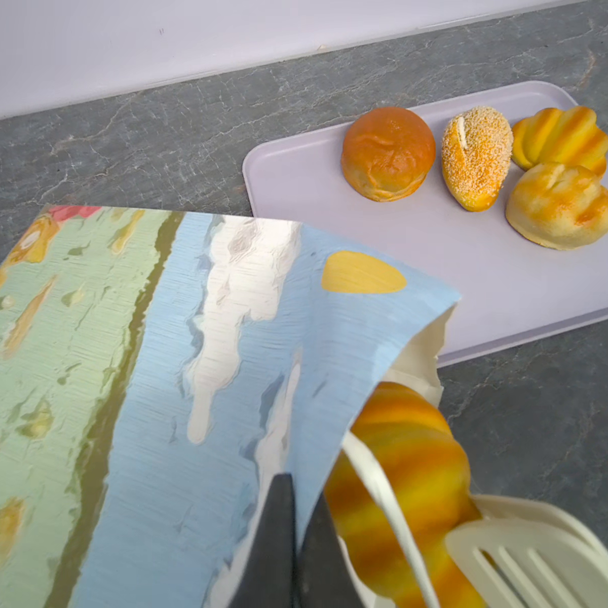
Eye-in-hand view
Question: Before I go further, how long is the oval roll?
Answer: roughly 9.4 cm

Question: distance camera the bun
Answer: roughly 32.4 cm

